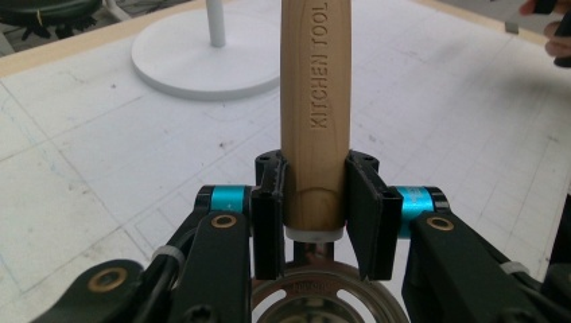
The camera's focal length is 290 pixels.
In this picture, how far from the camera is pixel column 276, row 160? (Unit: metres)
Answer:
Around 0.095 m
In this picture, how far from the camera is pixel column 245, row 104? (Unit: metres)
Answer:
Around 0.313 m
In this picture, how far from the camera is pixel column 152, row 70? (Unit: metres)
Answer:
Around 0.325 m
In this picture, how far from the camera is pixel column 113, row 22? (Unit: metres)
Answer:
Around 1.708 m
